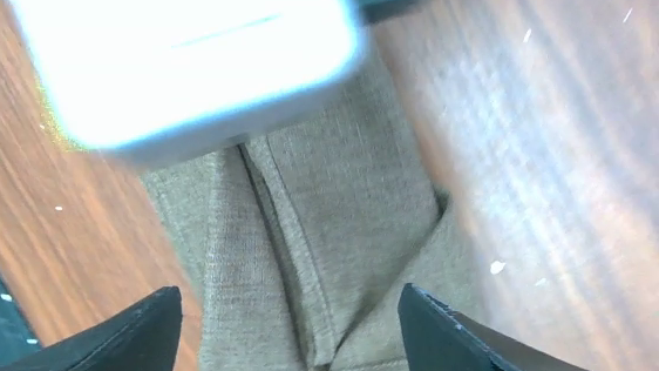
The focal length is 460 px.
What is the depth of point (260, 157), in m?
0.226
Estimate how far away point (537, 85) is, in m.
0.201
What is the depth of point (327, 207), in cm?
23.1
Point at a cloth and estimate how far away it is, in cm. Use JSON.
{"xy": [303, 227], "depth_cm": 23.8}
